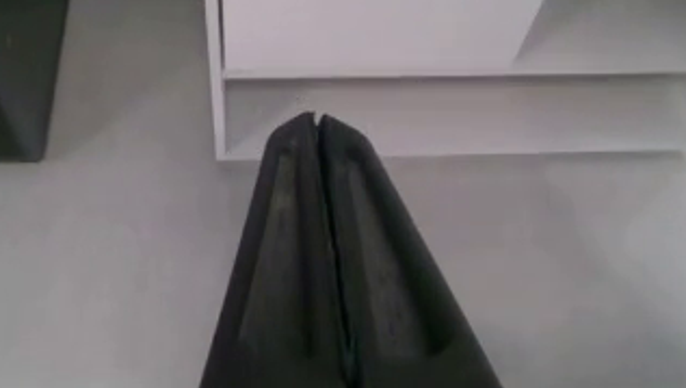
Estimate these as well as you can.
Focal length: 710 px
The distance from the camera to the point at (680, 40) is 0.714 metres.
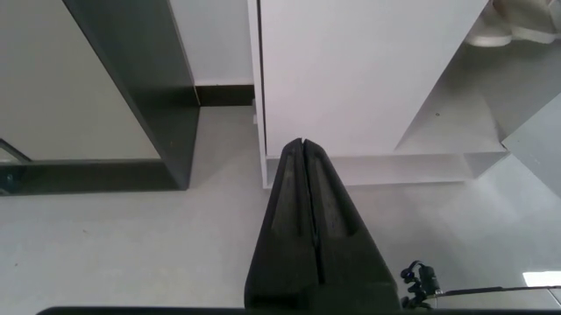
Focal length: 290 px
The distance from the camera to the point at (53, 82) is 0.409 metres.
